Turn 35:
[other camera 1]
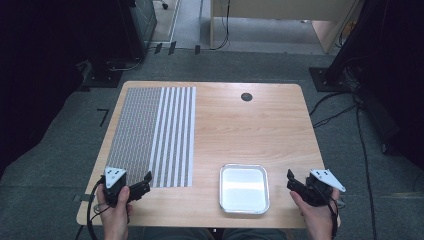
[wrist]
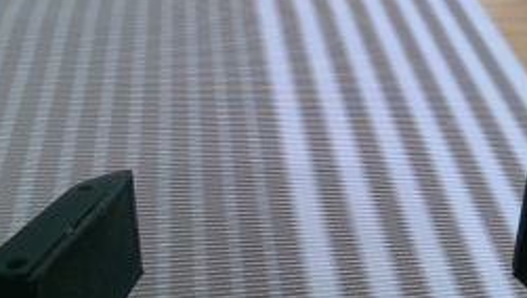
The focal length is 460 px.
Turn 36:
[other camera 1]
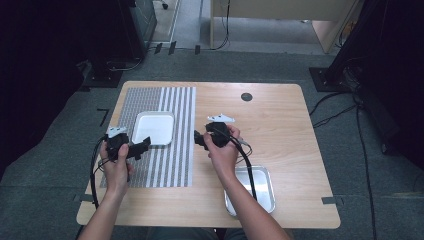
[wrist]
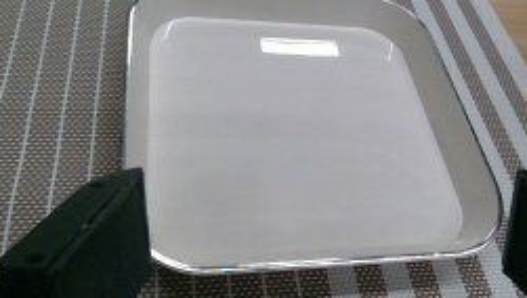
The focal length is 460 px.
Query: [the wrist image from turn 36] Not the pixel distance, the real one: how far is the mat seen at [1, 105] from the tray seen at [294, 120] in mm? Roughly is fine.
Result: 124 millimeters
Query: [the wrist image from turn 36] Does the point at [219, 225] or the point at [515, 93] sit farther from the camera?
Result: The point at [515, 93]
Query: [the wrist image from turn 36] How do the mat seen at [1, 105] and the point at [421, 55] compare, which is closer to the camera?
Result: The mat seen at [1, 105]
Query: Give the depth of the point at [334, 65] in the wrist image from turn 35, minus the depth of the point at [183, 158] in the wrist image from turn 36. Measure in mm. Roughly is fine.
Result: 49 millimeters
